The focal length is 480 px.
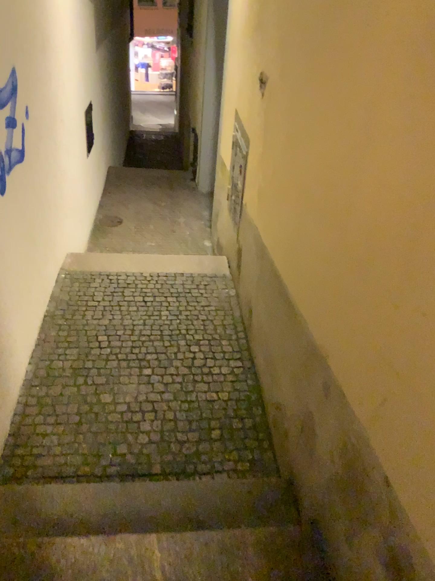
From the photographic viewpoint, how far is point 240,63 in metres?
3.84

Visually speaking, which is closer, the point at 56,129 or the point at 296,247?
the point at 296,247

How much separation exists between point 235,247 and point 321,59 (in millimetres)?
2158

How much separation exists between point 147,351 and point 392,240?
2.10 m

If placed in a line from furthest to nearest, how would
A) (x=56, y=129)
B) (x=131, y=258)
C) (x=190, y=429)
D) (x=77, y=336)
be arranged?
(x=131, y=258), (x=56, y=129), (x=77, y=336), (x=190, y=429)

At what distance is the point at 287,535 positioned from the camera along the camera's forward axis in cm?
170

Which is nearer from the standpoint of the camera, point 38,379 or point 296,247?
point 296,247

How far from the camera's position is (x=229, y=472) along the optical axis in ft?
7.06

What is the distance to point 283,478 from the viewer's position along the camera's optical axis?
2.10m

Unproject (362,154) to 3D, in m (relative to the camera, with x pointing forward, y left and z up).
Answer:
(1.38, -0.42, 0.38)

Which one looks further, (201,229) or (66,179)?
(201,229)

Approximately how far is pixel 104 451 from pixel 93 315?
1.22 meters

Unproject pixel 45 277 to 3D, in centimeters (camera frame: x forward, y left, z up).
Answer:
(314, 113, 5)

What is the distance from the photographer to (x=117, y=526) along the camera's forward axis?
5.90ft

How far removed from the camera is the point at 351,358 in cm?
146

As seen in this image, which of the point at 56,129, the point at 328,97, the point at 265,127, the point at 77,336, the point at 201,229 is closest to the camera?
the point at 328,97

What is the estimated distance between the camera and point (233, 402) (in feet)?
8.87

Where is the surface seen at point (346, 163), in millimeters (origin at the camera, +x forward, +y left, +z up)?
(1510, -411, 381)

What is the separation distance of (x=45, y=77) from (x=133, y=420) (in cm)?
228

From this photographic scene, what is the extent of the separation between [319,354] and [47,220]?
2.24 meters

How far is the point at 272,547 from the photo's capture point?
64.9 inches

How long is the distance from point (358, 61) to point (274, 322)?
131cm

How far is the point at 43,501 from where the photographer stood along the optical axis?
1896 mm
